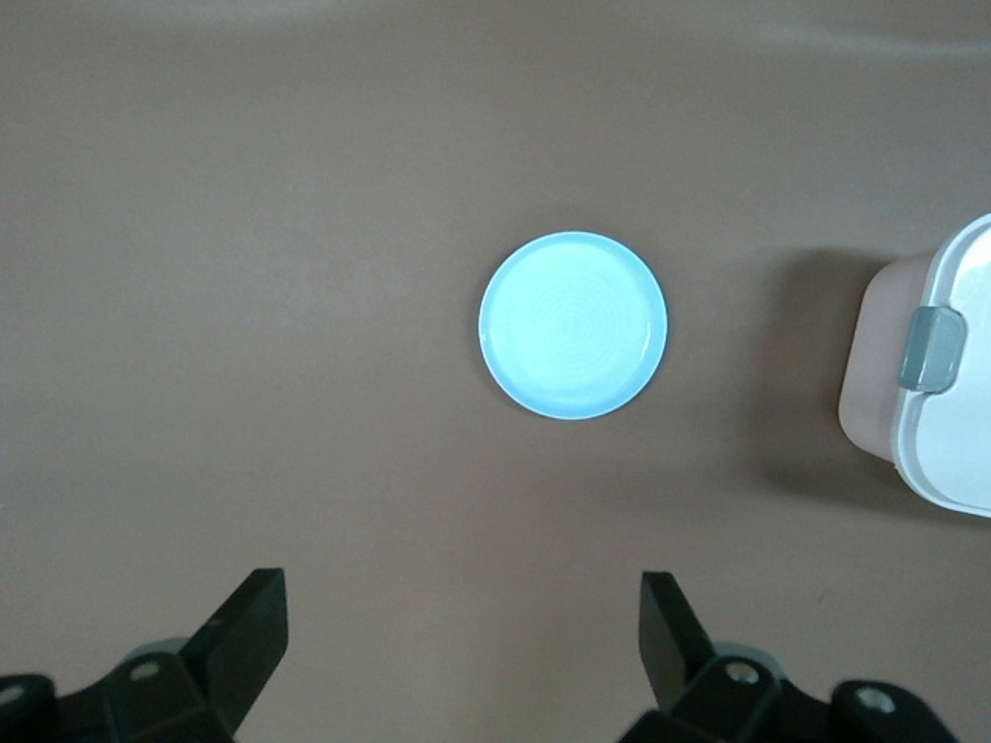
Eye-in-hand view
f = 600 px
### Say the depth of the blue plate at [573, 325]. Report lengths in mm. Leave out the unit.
608

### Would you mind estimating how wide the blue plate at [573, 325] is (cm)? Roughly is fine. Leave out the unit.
19

